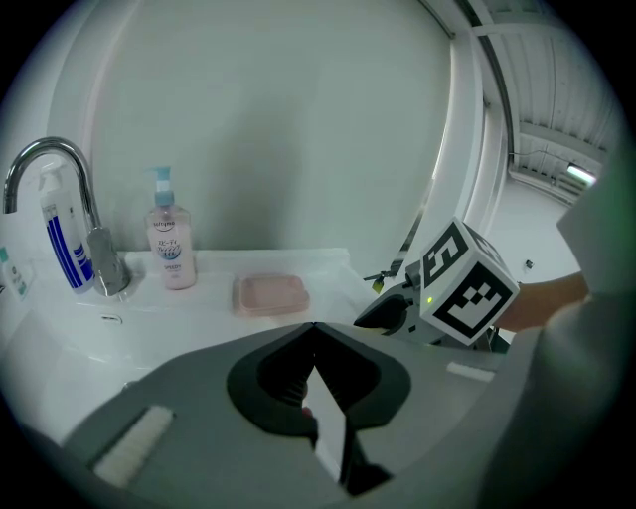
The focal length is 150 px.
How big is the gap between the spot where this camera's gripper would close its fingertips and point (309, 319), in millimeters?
146

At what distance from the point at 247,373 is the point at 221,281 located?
0.823ft

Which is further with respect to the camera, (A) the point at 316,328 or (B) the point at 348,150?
(B) the point at 348,150

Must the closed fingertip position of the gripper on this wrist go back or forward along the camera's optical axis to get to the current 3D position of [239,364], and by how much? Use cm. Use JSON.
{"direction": "back", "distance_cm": 5.8}

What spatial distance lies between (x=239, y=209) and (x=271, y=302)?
31.5cm

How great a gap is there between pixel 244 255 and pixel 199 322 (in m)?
0.14

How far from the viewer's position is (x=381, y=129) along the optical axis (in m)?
0.48

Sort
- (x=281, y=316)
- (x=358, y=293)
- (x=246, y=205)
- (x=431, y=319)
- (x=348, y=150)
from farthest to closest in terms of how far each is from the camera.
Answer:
(x=348, y=150)
(x=246, y=205)
(x=358, y=293)
(x=281, y=316)
(x=431, y=319)

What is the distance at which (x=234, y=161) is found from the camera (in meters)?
0.35

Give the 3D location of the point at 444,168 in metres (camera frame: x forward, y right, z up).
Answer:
(0.699, 0.820, 0.535)

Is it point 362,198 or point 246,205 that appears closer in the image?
point 246,205

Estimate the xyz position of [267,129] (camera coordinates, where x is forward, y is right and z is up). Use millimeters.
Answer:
(343, -133, 347)

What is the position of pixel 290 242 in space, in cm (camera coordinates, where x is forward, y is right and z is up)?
(55.6, -9.2, 4.0)

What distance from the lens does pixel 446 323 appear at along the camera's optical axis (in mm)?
90

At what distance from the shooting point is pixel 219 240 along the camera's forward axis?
1.385 ft

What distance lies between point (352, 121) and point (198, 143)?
1.619 feet

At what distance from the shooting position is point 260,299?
24.5 cm

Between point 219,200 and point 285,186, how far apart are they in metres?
0.20

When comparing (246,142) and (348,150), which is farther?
(348,150)

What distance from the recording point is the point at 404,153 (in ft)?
1.92

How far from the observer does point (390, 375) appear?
4.5cm

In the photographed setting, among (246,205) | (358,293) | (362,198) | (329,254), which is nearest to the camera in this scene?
(358,293)

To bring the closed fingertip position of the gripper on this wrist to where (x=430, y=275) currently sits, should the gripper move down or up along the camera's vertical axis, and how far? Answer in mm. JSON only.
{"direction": "up", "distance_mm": 33}

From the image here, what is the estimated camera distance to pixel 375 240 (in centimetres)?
79.4

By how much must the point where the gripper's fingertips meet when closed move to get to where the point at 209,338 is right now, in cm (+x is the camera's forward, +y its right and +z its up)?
(6.0, -15.8, -6.8)

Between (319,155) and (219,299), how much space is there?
489mm

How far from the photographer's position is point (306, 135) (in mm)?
394
